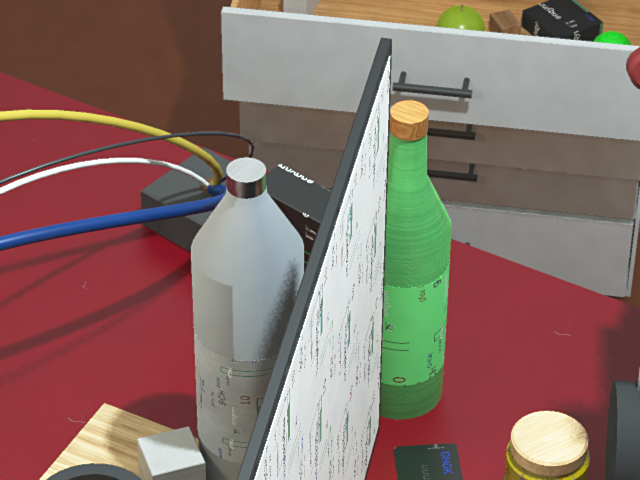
Of the surface at (457, 153) and the bottle at (413, 272), the camera is closer to the bottle at (413, 272).
Going straight from the jar at (547, 448) to the bottle at (413, 272) covers 0.19 meters.
Between the block at (170, 456) and the surface at (620, 255), the one lying at greater depth is the surface at (620, 255).
The jar at (547, 448) has a depth from the camera of 1.79 meters.
In this photo, of the surface at (592, 414) and the surface at (569, 11), the more distant one is the surface at (569, 11).
The distance from the camera to the surface at (606, 49) is 2.92 meters.
The surface at (218, 140) lies at roughly 3.75 meters from the camera.
The surface at (624, 210) is at a depth of 3.35 meters.
